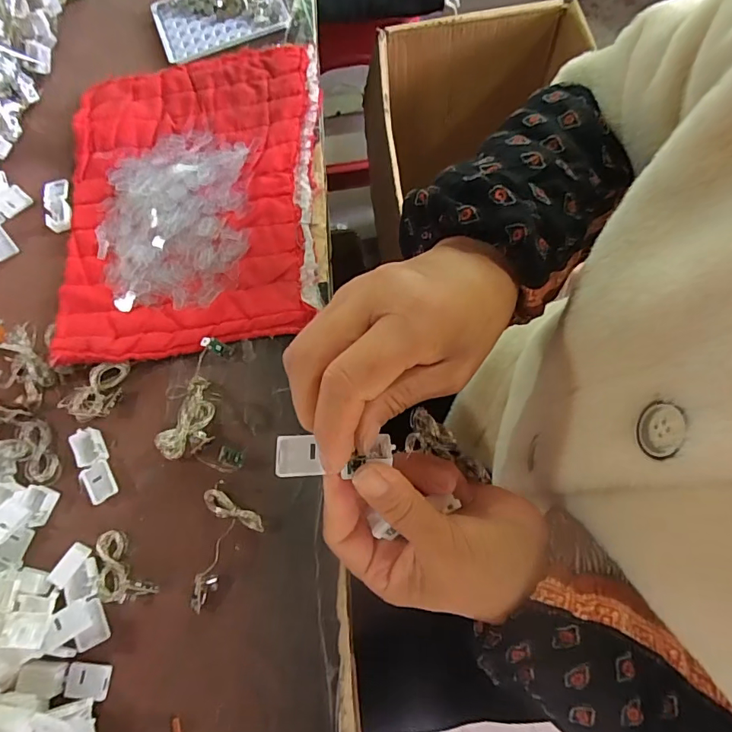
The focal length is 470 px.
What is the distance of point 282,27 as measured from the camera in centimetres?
48.4

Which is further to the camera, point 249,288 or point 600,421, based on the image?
point 249,288

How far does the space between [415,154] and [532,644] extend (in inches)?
36.36

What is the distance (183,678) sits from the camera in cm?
30.0

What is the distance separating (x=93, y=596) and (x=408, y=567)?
22.8 centimetres

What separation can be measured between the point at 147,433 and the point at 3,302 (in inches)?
7.22

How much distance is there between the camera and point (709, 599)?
0.606 ft

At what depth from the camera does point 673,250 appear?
200 millimetres

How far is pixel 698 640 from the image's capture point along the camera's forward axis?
0.631ft

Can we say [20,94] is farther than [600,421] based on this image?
Yes

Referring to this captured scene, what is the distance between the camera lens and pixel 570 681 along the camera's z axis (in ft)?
0.711

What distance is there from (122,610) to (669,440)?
346mm

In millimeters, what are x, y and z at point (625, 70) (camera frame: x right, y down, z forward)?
(156, -177, 282)

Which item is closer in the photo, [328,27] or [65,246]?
[65,246]

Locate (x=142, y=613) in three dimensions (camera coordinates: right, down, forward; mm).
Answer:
(-151, 168, 319)

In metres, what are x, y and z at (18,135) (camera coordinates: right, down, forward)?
(-0.337, -0.224, 0.457)

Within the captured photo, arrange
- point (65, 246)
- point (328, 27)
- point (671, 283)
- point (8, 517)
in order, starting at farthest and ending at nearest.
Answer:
point (328, 27) > point (65, 246) > point (8, 517) > point (671, 283)

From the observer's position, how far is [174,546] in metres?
0.331

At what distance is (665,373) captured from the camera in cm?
19.8

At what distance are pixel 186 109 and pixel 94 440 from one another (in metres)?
0.321

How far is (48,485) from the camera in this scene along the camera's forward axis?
35.2 cm

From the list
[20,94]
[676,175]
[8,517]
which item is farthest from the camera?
[20,94]

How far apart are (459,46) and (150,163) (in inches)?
24.91
